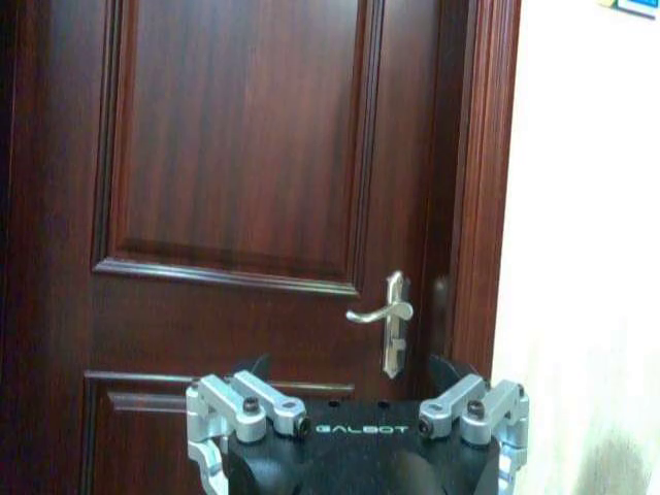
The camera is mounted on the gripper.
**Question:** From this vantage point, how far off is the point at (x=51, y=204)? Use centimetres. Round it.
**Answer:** Roughly 51 centimetres.

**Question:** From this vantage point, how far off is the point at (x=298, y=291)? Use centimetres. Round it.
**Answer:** Close to 57 centimetres.

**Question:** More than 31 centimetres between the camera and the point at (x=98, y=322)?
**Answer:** yes

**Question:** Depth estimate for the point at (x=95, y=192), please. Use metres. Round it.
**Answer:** Close to 0.52 metres.

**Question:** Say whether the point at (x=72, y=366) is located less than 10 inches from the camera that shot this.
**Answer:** no

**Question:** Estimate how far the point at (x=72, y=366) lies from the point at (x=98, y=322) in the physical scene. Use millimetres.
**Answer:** About 63 millimetres apart.

